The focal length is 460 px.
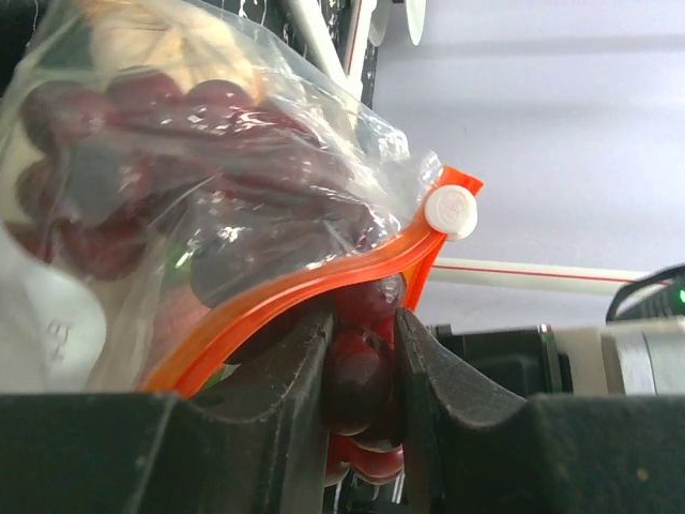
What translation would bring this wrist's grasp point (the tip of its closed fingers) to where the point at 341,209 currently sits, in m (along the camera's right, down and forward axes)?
(-0.007, -0.032, -0.027)

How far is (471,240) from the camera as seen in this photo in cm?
75.6

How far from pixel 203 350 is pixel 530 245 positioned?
0.707m

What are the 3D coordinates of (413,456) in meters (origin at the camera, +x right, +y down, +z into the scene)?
(0.015, 0.041, 0.093)

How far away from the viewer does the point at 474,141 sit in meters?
0.761

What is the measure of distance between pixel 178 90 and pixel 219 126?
0.016 meters

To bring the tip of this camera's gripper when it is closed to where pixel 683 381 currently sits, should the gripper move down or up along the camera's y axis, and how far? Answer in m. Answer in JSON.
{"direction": "down", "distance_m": 0.020}

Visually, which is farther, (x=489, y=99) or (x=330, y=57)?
(x=489, y=99)

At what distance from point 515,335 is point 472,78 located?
67.0 cm

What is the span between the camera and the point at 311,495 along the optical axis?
0.098 m

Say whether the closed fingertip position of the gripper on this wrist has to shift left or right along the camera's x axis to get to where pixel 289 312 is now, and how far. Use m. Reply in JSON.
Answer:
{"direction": "left", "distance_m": 0.021}

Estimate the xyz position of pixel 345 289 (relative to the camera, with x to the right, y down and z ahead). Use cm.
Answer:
(0.1, 0.9, 12.6)

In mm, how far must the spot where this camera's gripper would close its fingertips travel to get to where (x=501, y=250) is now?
645

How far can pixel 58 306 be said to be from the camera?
5.08 inches

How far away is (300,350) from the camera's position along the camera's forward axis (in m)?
0.104

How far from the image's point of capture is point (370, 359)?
0.112 m

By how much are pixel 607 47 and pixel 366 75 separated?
0.386m

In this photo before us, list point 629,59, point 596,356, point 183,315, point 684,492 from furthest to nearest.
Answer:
point 629,59 > point 596,356 > point 183,315 > point 684,492

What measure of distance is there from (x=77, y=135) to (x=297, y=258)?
0.222 ft

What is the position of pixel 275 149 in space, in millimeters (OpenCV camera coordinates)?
(-17, -28, 123)

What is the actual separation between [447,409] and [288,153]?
0.263 feet

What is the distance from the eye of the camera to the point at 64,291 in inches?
5.08

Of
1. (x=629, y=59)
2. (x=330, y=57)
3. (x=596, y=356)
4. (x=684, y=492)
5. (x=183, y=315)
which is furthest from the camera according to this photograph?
(x=629, y=59)

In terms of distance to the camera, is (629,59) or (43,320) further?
(629,59)

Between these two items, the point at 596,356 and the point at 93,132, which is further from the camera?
the point at 596,356

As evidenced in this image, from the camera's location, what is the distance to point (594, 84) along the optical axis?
709mm

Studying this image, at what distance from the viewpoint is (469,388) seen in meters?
0.082
